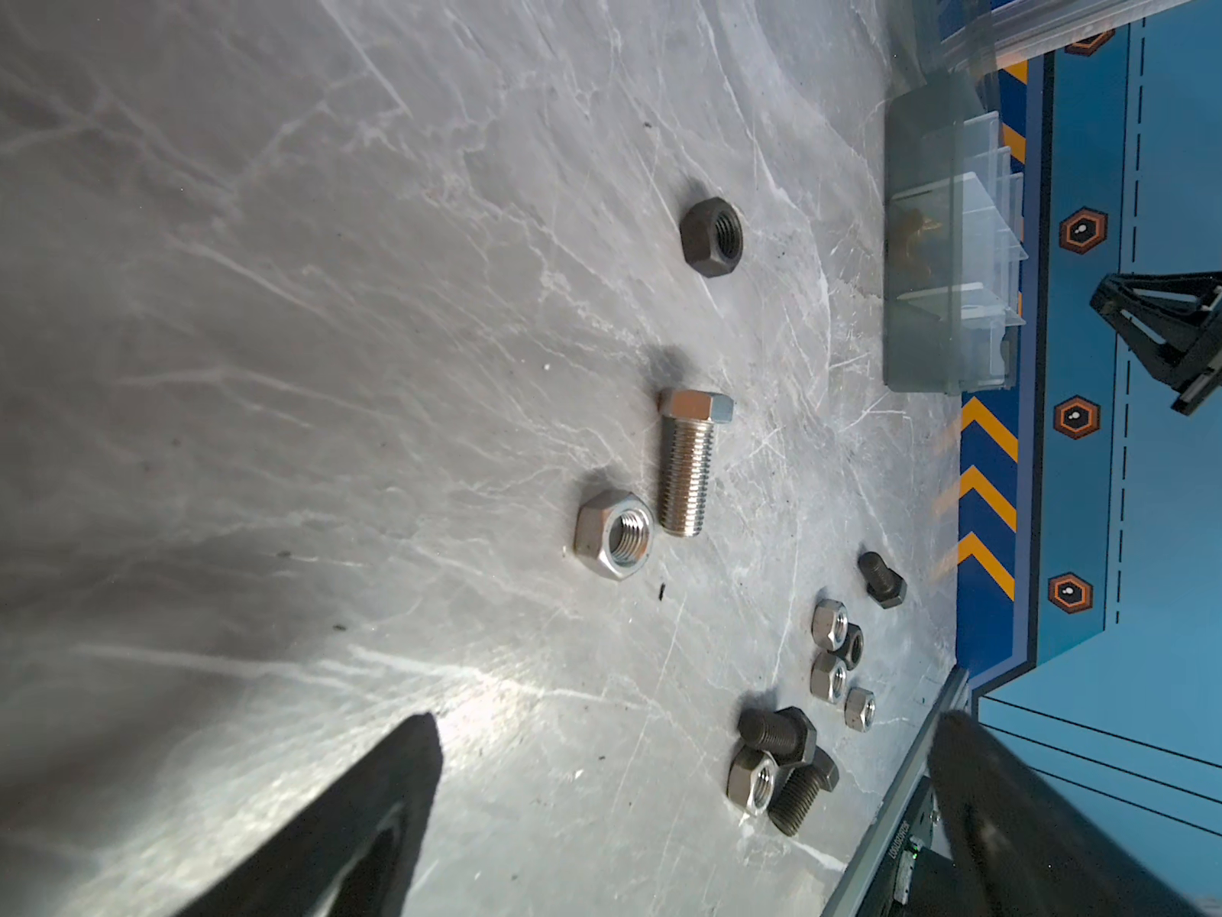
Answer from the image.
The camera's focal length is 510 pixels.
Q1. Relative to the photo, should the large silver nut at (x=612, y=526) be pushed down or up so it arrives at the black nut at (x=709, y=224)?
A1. up

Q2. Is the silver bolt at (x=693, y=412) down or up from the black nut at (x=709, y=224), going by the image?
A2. down

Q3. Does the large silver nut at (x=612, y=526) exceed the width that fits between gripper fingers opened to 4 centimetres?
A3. Nope.

